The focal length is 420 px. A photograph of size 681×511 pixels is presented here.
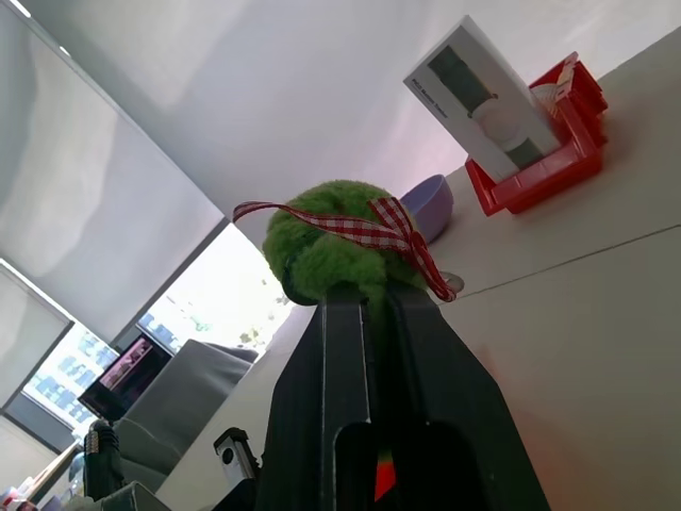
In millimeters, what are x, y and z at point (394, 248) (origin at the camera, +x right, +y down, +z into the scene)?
(14, -2, 100)

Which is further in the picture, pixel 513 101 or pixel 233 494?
pixel 513 101

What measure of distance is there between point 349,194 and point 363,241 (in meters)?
0.018

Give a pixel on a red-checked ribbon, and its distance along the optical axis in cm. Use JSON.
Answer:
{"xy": [387, 229], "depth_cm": 10.3}

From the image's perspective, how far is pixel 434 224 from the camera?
56.2 centimetres

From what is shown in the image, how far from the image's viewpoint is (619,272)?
10.79 inches

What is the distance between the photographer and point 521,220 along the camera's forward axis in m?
0.436

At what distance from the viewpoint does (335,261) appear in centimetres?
9.5

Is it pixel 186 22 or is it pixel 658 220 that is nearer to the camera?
pixel 658 220

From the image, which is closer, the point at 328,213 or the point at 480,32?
the point at 328,213

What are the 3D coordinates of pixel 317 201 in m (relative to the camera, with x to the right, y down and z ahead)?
(-0.005, -0.014, 0.111)

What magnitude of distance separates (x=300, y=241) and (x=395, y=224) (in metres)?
0.024

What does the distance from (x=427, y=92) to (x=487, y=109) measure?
6.3cm

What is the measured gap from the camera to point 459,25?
15.10 inches

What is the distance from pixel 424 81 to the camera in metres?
0.426

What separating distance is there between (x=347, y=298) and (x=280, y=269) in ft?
0.092

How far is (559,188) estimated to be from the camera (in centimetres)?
41.7

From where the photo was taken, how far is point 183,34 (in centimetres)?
104.2
